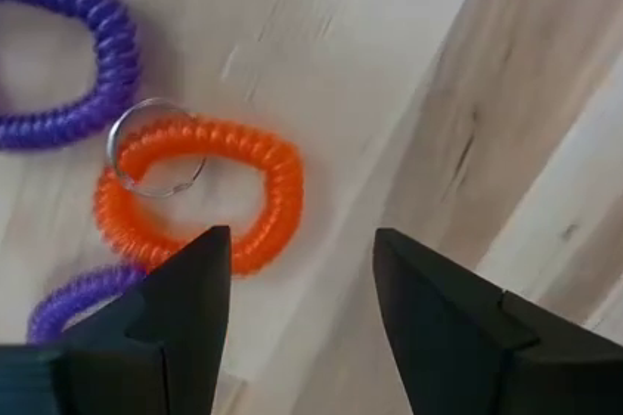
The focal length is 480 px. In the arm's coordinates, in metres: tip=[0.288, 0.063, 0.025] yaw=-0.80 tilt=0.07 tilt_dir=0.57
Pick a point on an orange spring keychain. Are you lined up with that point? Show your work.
Orange spring keychain: at (202, 195)
Where the gripper would land: (305, 220)
Gap right in the picture ≈ -0.028 m
Gap up in the picture ≈ 0.006 m
Picture right, in the arm's axes = (cos(yaw), sin(yaw)) = (cos(-0.80), sin(-0.80)) = (0.697, -0.717)
Picture up, in the arm's axes = (-sin(yaw), cos(yaw)) = (0.717, 0.697)
Move = gap right × picture right + gap up × picture up = -0.028 × (0.697, -0.717) + 0.006 × (0.717, 0.697) = (-0.015, 0.024) m
Goal = tip + move = (0.288, 0.063) + (-0.015, 0.024) = (0.273, 0.087) m
Length of the move = √((-0.015)² + 0.024²) = 0.028 m
Lined up (within 0.02 m)? 0.028 ≥ 0.02, so no
